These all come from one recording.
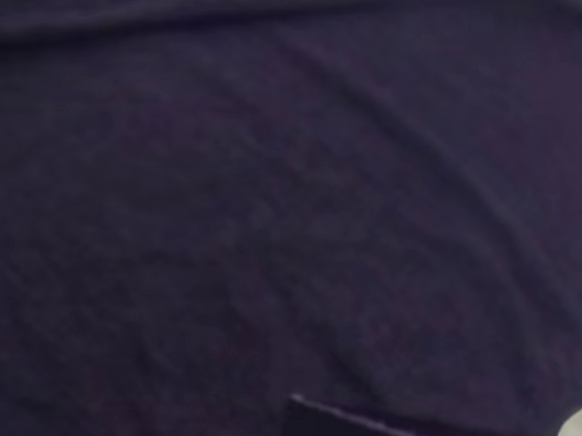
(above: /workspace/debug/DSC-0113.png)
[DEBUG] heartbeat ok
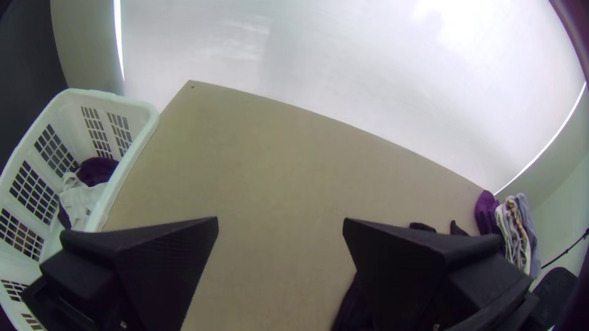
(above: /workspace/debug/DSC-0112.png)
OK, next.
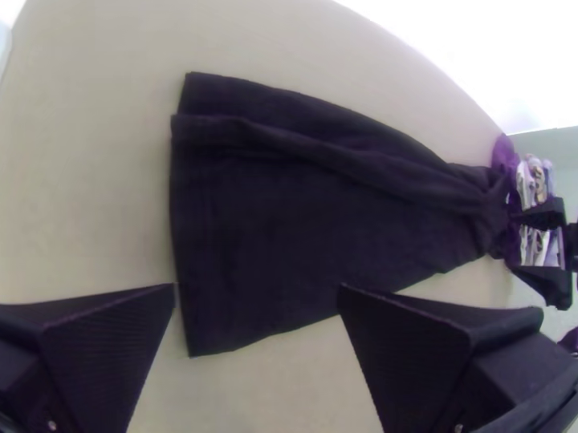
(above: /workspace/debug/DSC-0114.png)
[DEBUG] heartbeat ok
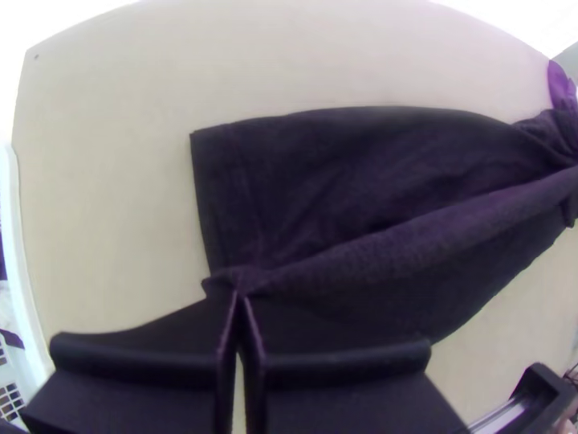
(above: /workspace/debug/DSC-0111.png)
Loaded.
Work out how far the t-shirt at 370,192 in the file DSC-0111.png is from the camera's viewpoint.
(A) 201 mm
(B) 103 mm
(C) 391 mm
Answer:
(A) 201 mm
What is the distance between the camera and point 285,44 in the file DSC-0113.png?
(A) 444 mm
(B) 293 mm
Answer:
(B) 293 mm
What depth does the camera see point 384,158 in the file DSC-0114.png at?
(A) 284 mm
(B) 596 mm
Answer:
(A) 284 mm
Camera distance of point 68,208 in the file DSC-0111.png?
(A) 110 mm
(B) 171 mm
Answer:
(B) 171 mm
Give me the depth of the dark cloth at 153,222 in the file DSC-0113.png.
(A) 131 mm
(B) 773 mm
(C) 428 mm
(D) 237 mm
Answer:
(D) 237 mm
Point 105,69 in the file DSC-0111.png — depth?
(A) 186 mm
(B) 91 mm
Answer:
(A) 186 mm
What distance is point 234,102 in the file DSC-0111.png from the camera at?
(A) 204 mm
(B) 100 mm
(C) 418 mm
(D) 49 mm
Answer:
(A) 204 mm
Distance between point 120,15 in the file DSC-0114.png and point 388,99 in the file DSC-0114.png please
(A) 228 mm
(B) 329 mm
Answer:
(B) 329 mm
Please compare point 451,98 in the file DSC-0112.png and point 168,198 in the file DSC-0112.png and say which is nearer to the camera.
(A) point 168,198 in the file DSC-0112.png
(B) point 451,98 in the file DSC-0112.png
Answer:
(A) point 168,198 in the file DSC-0112.png
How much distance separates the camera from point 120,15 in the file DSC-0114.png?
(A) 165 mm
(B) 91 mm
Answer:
(A) 165 mm
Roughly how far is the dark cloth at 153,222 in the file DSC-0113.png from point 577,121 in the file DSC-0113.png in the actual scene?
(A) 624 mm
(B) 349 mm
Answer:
(B) 349 mm
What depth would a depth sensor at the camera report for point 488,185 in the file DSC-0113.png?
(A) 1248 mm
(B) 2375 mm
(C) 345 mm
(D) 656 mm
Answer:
(C) 345 mm
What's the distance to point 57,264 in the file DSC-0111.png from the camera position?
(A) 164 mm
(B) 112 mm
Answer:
(A) 164 mm
